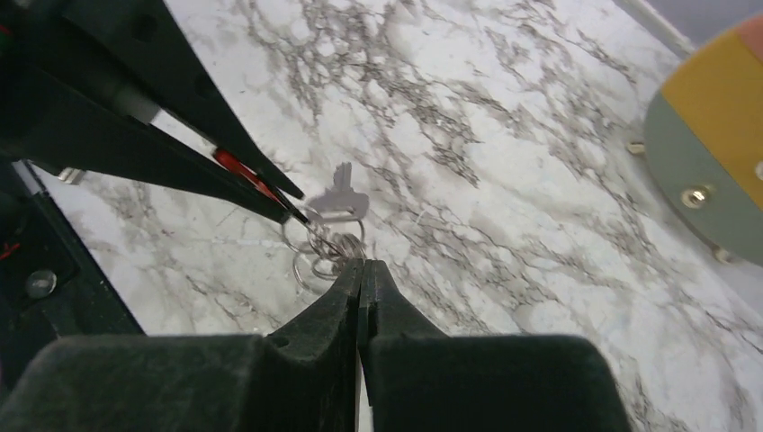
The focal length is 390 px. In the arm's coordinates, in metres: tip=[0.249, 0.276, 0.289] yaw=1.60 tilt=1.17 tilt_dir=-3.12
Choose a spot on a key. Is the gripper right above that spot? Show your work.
Key: pixel (340, 200)
Going straight down, the gripper lands at: (370, 311)
Offset right in the image ≈ -0.033 m
Offset up in the image ≈ 0.122 m
Image right, in the arm's axes = (cos(yaw), sin(yaw)) = (cos(1.60), sin(1.60)) = (-0.029, 1.000)
Image up, in the arm's axes = (-sin(yaw), cos(yaw)) = (-1.000, -0.029)
Move = offset right × image right + offset up × image up = -0.033 × (-0.029, 1.000) + 0.122 × (-1.000, -0.029) = (-0.121, -0.037) m
Target = tip + move = (0.249, 0.276) + (-0.121, -0.037) = (0.128, 0.239) m
Distance to move = √((-0.121)² + (-0.037)²) = 0.127 m
Lined up (within 0.02 m)? 0.127 ≥ 0.02, so no
